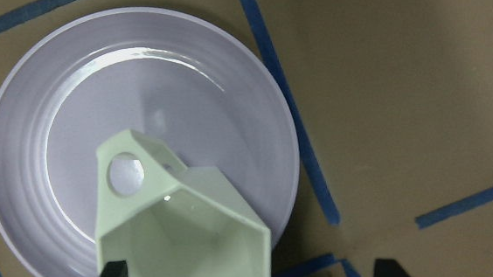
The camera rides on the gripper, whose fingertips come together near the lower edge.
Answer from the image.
Q1. After a 1.8 in push forward along its pointing axis, is the end effector still shy of the plate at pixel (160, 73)? (Y/N)
A1. Y

Q2. I want to point straight at the plate. In my camera view, up or down? Reply in plain English.
A2. Up.

Q3. Should the end effector go left or right so it's aligned with the plate? Reply in plain English.
A3. I'd say left.

